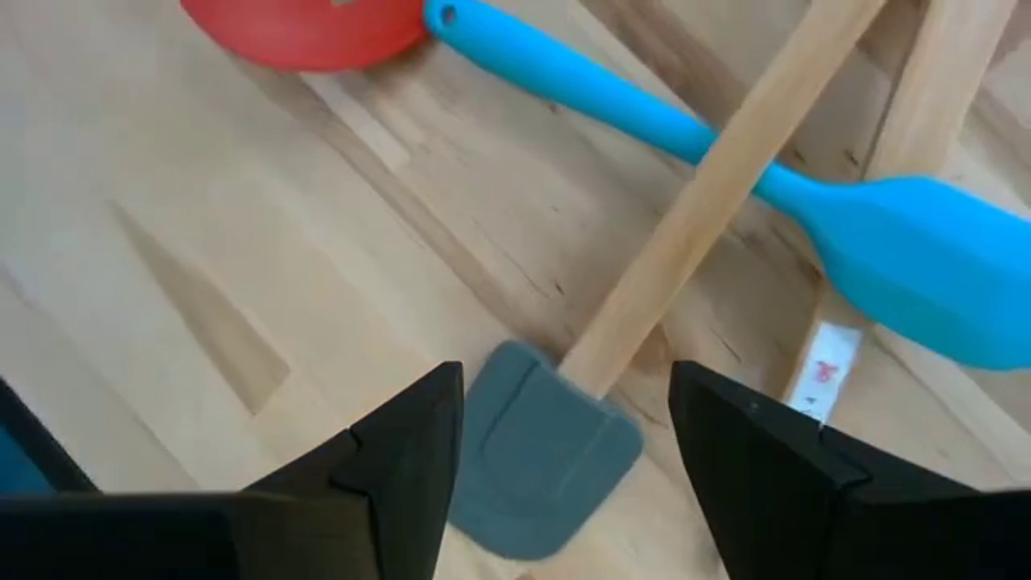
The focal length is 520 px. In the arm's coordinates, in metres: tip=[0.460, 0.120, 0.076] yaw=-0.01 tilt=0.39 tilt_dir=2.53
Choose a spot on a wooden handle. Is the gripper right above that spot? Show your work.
Wooden handle: pixel (650, 290)
Where the gripper would land: (620, 324)
Gap right in the picture ≈ 0.009 m
Gap up in the picture ≈ 0.011 m
Picture right, in the arm's axes = (cos(yaw), sin(yaw)) = (cos(-0.01), sin(-0.01)) = (1.000, -0.010)
Picture up, in the arm's axes = (-sin(yaw), cos(yaw)) = (0.010, 1.000)
Move = gap right × picture right + gap up × picture up = 0.009 × (1.000, -0.010) + 0.011 × (0.010, 1.000) = (0.009, 0.011) m
Target = tip + move = (0.460, 0.120) + (0.009, 0.011) = (0.469, 0.131) m
Length of the move = √(0.009² + 0.011²) = 0.014 m
Lined up (within 0.02 m)? 0.014 < 0.02, so yes
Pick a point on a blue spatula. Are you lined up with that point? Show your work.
Blue spatula: pixel (925, 250)
Where the gripper would land: (620, 324)
Gap right in the picture ≈ 0.079 m
Gap up in the picture ≈ 0.026 m
Picture right, in the arm's axes = (cos(yaw), sin(yaw)) = (cos(-0.01), sin(-0.01)) = (1.000, -0.010)
Picture up, in the arm's axes = (-sin(yaw), cos(yaw)) = (0.010, 1.000)
Move = gap right × picture right + gap up × picture up = 0.079 × (1.000, -0.010) + 0.026 × (0.010, 1.000) = (0.079, 0.025) m
Target = tip + move = (0.460, 0.120) + (0.079, 0.025) = (0.539, 0.145) m
Length of the move = √(0.079² + 0.025²) = 0.083 m
Lined up (within 0.02 m)? 0.083 ≥ 0.02, so no
